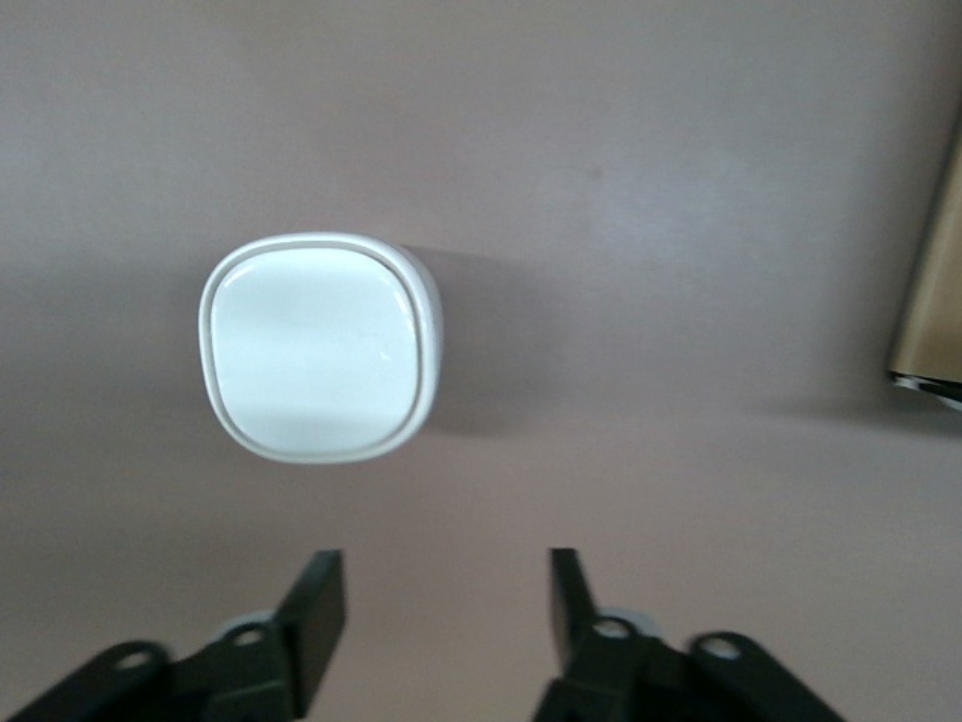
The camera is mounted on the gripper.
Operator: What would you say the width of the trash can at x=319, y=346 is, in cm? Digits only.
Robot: 13.6
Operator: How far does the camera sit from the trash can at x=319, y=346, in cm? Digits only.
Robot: 32.1
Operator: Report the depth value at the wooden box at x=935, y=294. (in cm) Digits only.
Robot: 42.3
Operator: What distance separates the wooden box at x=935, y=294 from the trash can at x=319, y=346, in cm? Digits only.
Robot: 43.8
